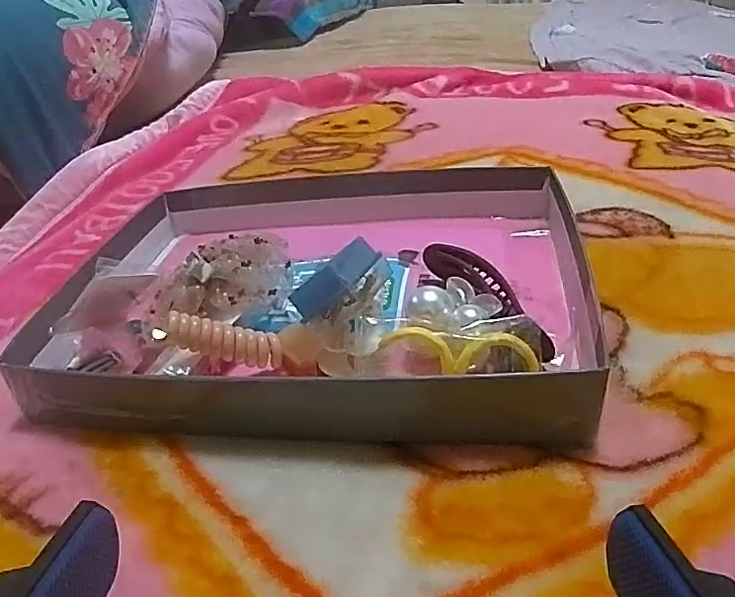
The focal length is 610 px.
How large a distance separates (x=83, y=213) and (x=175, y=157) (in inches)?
5.70

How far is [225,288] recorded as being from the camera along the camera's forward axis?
315 mm

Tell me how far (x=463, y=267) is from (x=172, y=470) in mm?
181

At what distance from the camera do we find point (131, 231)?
424 mm

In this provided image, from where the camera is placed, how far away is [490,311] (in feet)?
0.92

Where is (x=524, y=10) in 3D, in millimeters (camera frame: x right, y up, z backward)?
(401, 748, -1406)

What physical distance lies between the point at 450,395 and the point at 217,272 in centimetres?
14.8

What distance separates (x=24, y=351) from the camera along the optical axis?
0.999 ft

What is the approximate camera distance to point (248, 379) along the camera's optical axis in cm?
24.7

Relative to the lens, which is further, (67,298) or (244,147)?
(244,147)

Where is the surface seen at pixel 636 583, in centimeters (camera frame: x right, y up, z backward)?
(4.9, -5.0, -9.3)

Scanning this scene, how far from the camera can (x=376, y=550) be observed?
0.687ft

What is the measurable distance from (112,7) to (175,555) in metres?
0.71

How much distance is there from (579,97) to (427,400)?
546mm

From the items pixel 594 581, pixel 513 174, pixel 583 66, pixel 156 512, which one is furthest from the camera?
pixel 583 66

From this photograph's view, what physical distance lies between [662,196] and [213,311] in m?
0.34

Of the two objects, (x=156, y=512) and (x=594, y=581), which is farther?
(x=156, y=512)

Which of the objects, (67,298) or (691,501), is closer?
(691,501)

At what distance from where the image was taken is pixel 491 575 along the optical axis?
0.19 m

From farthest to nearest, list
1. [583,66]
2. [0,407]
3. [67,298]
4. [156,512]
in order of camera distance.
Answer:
[583,66], [67,298], [0,407], [156,512]

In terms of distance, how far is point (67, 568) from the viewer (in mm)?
83

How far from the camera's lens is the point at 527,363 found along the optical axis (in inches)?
10.09

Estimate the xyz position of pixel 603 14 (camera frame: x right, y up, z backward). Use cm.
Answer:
(54.9, 67.4, -123.6)
